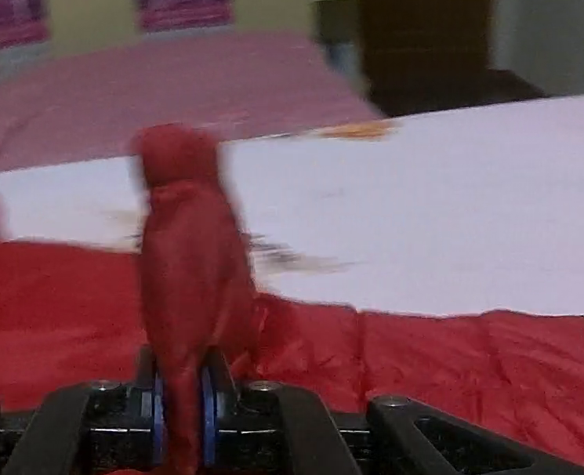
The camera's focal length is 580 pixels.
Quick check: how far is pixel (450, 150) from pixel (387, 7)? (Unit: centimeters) It's about 248.2 centimeters.
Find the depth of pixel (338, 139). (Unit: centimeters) 65.5 centimeters, roughly.
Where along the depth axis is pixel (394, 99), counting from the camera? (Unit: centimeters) 299.9 centimeters, roughly.
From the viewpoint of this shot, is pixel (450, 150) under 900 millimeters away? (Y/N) Y.
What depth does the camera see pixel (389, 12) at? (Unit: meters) I'd estimate 2.858 meters.
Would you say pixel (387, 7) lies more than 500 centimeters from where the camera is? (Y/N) N.
